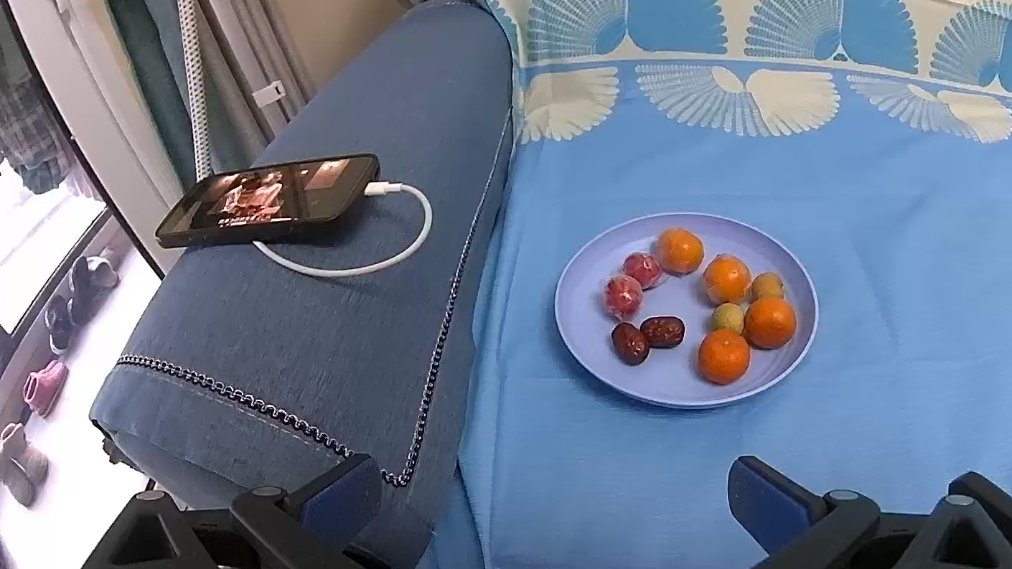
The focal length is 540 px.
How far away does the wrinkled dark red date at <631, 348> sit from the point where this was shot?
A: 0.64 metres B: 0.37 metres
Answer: B: 0.37 metres
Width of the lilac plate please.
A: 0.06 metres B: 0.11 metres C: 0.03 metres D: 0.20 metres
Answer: D: 0.20 metres
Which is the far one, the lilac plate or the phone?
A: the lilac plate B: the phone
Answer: A: the lilac plate
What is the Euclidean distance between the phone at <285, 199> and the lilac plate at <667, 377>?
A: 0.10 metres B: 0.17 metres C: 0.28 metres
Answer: C: 0.28 metres
